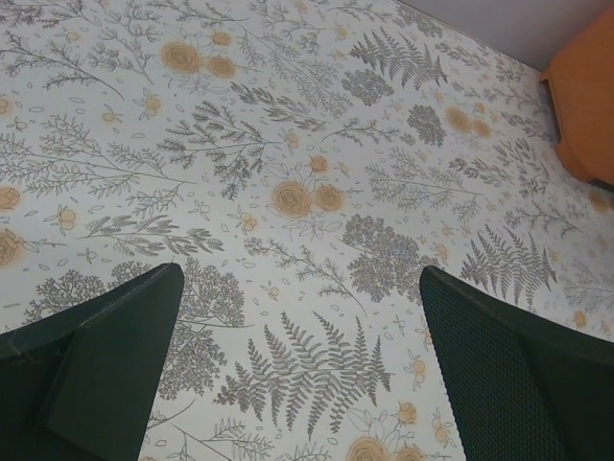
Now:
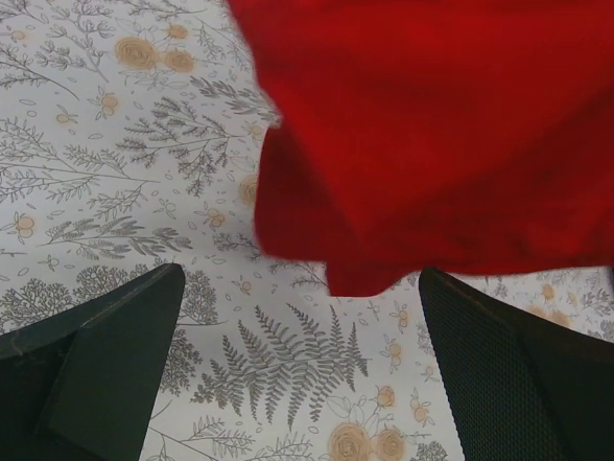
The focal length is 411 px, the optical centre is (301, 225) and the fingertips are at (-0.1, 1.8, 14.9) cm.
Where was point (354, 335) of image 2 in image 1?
[378, 348]
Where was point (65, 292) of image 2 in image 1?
[100, 285]
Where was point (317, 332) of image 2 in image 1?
[342, 343]
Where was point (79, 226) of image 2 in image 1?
[117, 222]
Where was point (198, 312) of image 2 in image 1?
[226, 313]
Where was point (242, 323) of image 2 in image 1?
[268, 328]
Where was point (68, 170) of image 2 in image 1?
[110, 167]
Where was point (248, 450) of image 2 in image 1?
[266, 455]
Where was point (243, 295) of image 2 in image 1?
[271, 300]
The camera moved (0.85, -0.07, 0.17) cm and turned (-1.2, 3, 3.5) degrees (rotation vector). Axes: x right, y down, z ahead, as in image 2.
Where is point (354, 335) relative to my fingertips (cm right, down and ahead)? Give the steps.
Match in image 1: (378, 348)
Lens distortion: small
With the camera's turn undone = (378, 348) rotated by (1.2, -3, -3.5) degrees = (363, 333)
Shift in x = 363 − 354 = 9 px, too small to triangulate
Depth ≈ 37.7 cm
Right of the camera = (x − centre x) × depth / focal length = (354 − 301) × 37.7 / 411 = 4.9 cm
Down from the camera = (y − centre y) × depth / focal length = (335 − 225) × 37.7 / 411 = 10.1 cm
From the fingertips = (right, down, depth) − fingertips = (4.9, 10.1, 37.7) − (-0.1, 1.8, 14.9) = (5.0, 8.3, 22.8) cm
If I closed now, would that point be between the fingertips? no
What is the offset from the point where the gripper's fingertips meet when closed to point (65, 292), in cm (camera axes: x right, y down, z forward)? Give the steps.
Match in image 1: (100, 285)
Lens distortion: small, but the shift is too small to rely on once the turn is undone
Depth ≈ 29.4 cm
Right of the camera ≈ -17.1 cm
Down from the camera ≈ 4.8 cm
From the fingertips = (right, down, depth) − fingertips = (-17.1, 4.8, 29.4) − (-0.1, 1.8, 14.9) = (-17.0, 3.0, 14.5) cm
If I closed now, would that point be between the fingertips? no
